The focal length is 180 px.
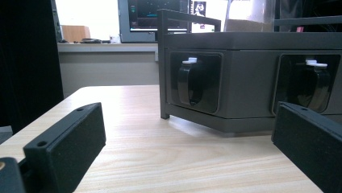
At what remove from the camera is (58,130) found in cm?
6.8

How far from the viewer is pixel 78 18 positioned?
353.1 centimetres

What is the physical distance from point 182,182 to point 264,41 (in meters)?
0.223

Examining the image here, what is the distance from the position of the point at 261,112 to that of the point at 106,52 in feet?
4.805

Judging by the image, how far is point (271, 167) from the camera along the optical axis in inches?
8.71

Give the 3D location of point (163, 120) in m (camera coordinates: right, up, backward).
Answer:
(-0.016, -0.051, -0.369)

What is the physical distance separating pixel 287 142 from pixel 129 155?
20.7cm

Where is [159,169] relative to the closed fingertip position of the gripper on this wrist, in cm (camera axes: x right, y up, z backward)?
(-2.4, -8.3, -10.4)

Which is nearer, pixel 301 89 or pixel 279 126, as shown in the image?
pixel 279 126

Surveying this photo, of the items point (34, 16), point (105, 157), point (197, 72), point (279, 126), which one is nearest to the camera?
point (279, 126)

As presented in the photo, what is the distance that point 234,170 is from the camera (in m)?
0.214

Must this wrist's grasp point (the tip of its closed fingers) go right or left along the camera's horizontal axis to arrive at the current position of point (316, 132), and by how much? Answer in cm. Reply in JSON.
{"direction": "right", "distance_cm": 4.9}

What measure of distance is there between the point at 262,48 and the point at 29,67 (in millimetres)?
1440

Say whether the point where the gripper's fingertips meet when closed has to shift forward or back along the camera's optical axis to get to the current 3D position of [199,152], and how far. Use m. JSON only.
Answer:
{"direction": "forward", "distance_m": 0.141}

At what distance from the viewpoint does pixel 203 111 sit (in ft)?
0.996

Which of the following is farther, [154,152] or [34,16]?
[34,16]

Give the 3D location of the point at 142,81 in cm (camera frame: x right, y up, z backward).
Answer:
(-26.4, 14.2, -162.4)

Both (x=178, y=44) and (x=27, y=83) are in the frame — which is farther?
(x=27, y=83)

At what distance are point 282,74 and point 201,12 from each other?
5.839 ft

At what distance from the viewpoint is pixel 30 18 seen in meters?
1.123

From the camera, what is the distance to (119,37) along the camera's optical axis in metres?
1.741

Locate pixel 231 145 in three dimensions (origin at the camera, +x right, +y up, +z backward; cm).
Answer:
(9.4, -7.7, -27.5)

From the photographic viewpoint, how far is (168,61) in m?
0.334

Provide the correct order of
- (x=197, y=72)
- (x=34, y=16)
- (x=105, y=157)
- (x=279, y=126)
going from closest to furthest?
(x=279, y=126)
(x=105, y=157)
(x=197, y=72)
(x=34, y=16)

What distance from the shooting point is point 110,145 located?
0.273 metres

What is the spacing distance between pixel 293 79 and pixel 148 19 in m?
1.790

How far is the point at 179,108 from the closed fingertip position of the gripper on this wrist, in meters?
0.228
